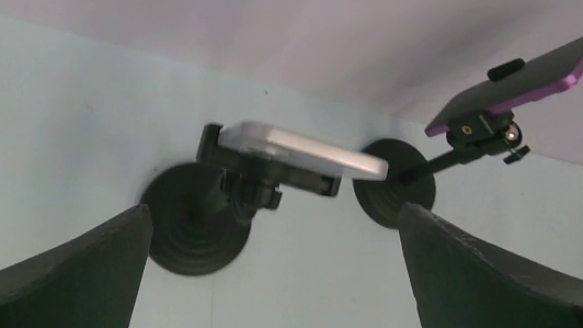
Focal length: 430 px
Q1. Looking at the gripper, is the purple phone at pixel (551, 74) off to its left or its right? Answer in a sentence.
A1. To line up with the purple phone at pixel (551, 74), the gripper must shift right.

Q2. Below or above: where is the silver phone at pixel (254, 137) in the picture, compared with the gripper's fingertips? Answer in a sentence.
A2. In the picture, the silver phone at pixel (254, 137) is above the gripper's fingertips.

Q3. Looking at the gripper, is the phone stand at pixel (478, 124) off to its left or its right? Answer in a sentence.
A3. To line up with the phone stand at pixel (478, 124), the gripper must shift right.

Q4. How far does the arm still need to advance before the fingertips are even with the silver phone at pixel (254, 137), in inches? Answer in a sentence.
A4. The remaining forward travel before the fingers are even with the silver phone at pixel (254, 137) is 2 inches.

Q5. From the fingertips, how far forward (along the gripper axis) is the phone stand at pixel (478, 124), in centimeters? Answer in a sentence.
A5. The phone stand at pixel (478, 124) lies ahead of the gripper tips, along the gripper axis, by 15 centimeters.

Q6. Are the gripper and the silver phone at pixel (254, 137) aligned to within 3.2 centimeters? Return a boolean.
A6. true

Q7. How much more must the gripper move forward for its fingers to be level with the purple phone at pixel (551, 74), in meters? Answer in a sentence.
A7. Projected onto the approach axis, the distance from the fingertips to the purple phone at pixel (551, 74) comes to 0.16 meters.

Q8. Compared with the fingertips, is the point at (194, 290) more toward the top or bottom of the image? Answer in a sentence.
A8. The point at (194, 290) is closer to the bottom edge than the fingertips.

